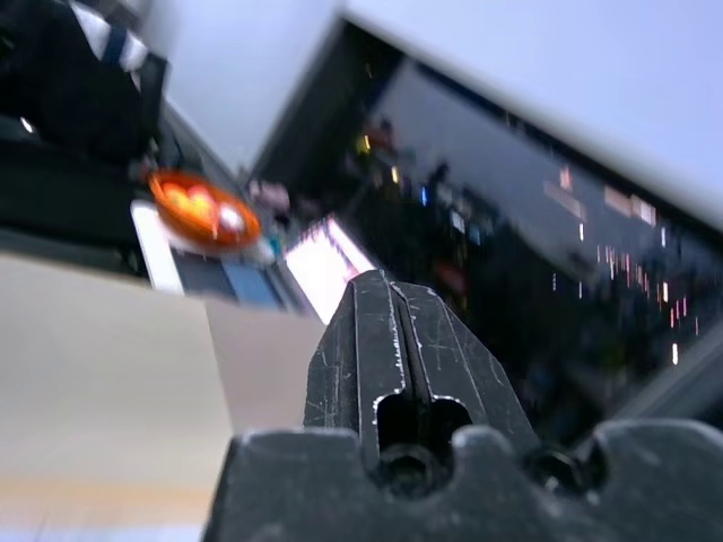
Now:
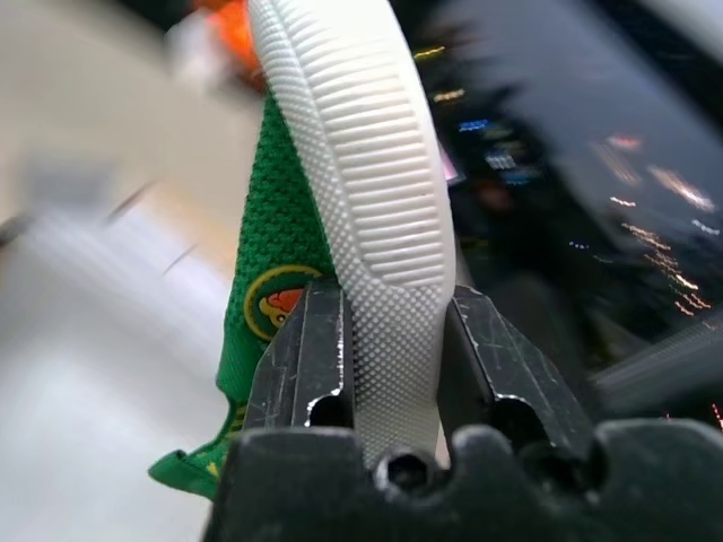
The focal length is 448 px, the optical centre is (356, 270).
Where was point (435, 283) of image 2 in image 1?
moved
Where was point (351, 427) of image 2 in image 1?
on the gripper
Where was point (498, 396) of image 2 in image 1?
on the gripper
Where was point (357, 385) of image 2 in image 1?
on the gripper
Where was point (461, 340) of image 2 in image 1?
on the gripper
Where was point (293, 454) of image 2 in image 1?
on the gripper
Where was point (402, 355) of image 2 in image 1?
out of view
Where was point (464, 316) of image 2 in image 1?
on the gripper
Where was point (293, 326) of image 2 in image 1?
on the gripper
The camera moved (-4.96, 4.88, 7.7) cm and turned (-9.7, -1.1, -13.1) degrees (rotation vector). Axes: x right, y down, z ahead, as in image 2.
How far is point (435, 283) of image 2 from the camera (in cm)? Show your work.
Same point in image 1: it moved, so can't triangulate
Estimated depth ≈ 7.7 cm
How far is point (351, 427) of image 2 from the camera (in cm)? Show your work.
Same point in image 1: it moves with the camera, so can't triangulate
Estimated depth ≈ 6.4 cm
